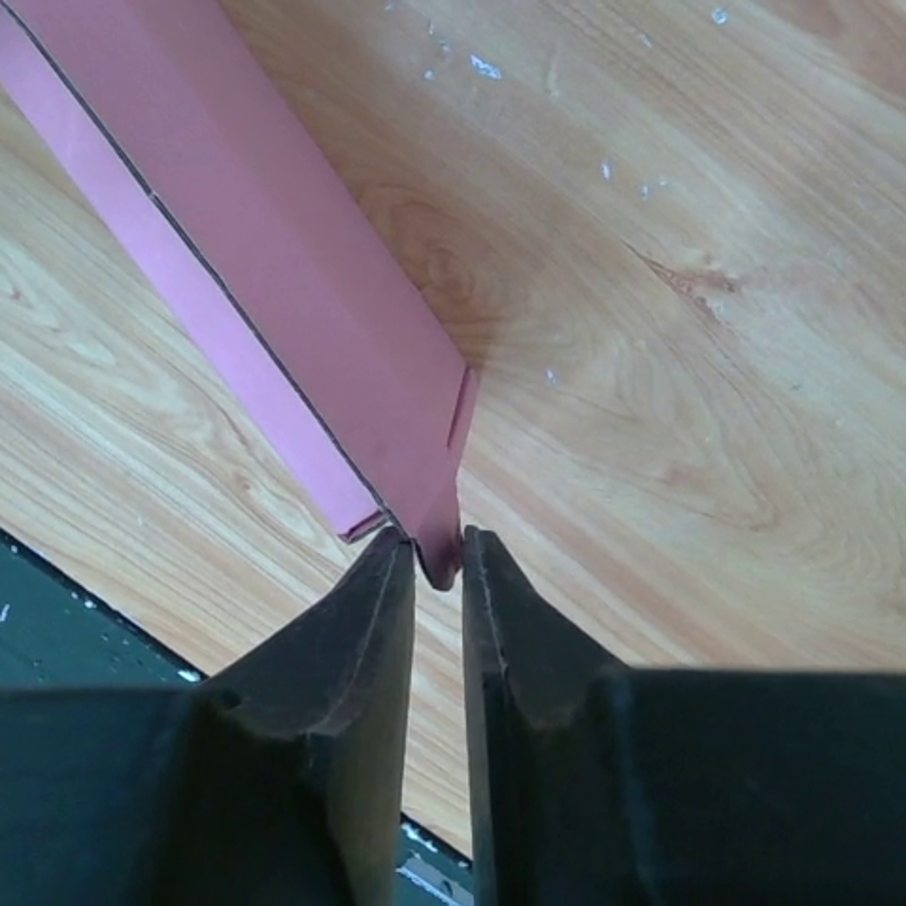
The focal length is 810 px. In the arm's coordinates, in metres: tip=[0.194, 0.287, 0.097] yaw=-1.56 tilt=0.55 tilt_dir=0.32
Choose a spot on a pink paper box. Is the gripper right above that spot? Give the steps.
Pink paper box: at (136, 83)
Spot straight below the gripper: (475, 409)
Offset right in the picture ≈ -0.040 m
Offset up in the picture ≈ 0.078 m
Picture right, in the arm's axes = (cos(yaw), sin(yaw)) = (cos(-1.56), sin(-1.56)) = (0.011, -1.000)
Picture up, in the arm's axes = (-sin(yaw), cos(yaw)) = (1.000, 0.011)
Move = offset right × picture right + offset up × picture up = -0.040 × (0.011, -1.000) + 0.078 × (1.000, 0.011) = (0.078, 0.041) m
New position = tip + move = (0.194, 0.287) + (0.078, 0.041) = (0.272, 0.328) m
Distance to move = √(0.078² + 0.041²) = 0.088 m
Lined up (within 0.02 m)? 0.088 ≥ 0.02, so no
